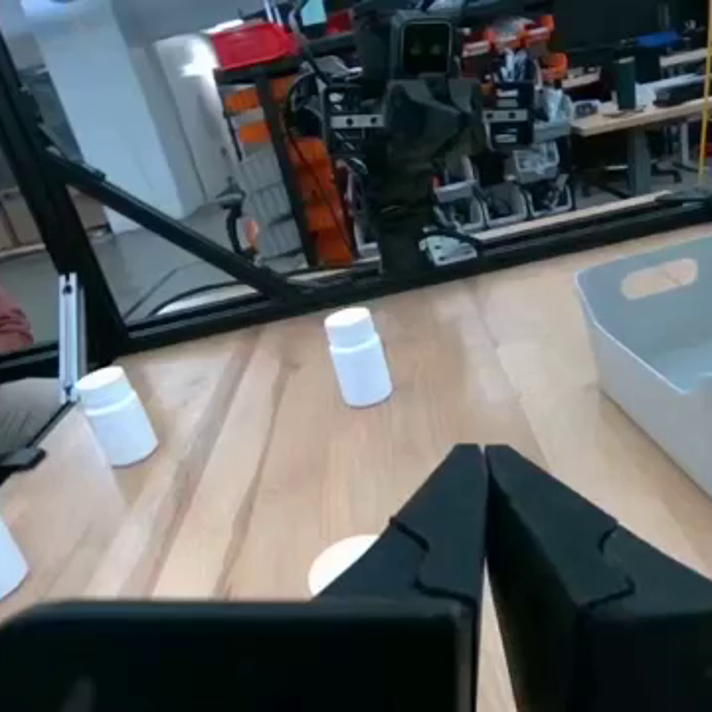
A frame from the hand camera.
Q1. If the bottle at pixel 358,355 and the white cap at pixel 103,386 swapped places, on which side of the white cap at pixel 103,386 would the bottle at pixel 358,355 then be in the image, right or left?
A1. left

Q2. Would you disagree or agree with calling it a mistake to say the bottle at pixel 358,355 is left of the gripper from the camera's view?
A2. disagree

